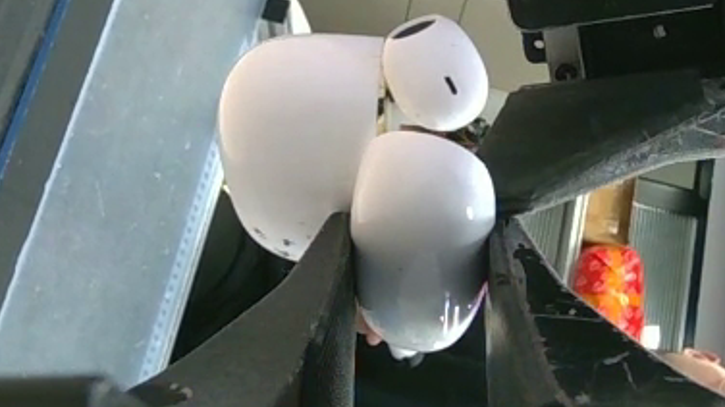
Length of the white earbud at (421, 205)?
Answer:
35 mm
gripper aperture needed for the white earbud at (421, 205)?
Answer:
20 mm
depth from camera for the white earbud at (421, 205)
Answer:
123 mm
